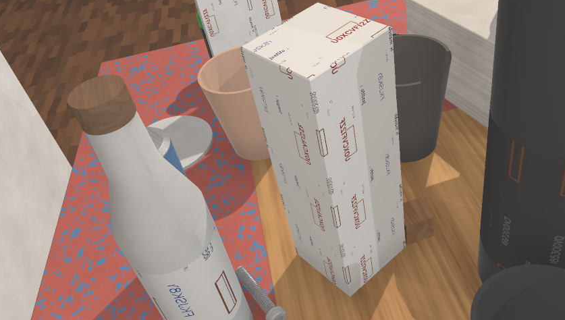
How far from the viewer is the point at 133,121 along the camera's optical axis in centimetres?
28.3

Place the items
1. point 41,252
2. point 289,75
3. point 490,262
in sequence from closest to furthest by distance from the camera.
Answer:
point 289,75 → point 490,262 → point 41,252

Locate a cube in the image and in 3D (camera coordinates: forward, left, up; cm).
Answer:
[417,221], at (43.5, -11.0, -5.0)

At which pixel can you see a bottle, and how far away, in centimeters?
(157, 212), 30.6 centimeters

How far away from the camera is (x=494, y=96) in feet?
0.996

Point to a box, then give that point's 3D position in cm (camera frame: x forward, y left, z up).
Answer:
(333, 138), at (32.3, -3.1, 1.3)

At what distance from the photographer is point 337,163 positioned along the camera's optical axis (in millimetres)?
337

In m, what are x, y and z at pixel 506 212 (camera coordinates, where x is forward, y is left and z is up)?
(0.335, -0.140, -0.033)

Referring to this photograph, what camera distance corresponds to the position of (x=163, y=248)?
12.35 inches

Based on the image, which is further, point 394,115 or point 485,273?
point 485,273

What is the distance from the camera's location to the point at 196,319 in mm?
362

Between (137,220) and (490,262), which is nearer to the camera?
(137,220)

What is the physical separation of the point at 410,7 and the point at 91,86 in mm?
393

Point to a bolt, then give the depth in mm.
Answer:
(260,296), 425 mm

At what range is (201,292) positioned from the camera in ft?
1.143

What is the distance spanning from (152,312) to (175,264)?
14.7 cm

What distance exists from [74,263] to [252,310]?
0.190m

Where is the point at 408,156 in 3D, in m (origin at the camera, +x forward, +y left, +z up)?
(0.516, -0.122, 0.004)

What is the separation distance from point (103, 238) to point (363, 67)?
1.097 ft

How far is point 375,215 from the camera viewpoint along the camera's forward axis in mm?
394

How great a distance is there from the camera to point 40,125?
85.8 cm
